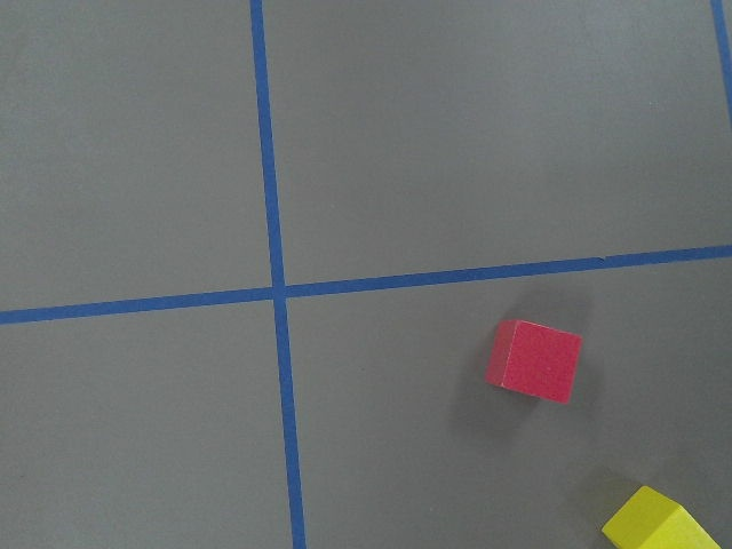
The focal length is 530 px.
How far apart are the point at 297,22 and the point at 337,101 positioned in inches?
2.98

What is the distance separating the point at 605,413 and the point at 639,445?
38 millimetres

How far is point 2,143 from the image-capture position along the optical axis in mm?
424

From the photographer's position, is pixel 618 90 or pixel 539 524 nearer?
pixel 539 524

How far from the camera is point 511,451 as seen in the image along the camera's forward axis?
1.387 feet

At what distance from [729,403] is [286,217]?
39.3 cm

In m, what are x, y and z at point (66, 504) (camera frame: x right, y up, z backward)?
(-0.229, -0.175, -0.404)

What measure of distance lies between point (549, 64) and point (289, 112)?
224 millimetres

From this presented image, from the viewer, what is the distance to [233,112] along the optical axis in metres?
0.435

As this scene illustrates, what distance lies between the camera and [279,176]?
0.432 metres

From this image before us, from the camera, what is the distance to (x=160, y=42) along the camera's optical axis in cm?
43.7

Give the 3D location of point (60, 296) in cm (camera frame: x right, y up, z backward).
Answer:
(-24.0, -1.6, -41.6)

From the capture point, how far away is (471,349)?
16.85 inches

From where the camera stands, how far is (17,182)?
42.2 centimetres

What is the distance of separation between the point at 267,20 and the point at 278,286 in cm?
22.3

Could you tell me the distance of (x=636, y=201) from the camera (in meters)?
0.444

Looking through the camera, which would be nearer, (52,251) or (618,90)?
(52,251)

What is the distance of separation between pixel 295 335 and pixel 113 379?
144 mm

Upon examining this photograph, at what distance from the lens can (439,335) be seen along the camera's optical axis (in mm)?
428

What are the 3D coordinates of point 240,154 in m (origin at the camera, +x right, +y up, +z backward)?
(-0.102, 0.099, -0.432)
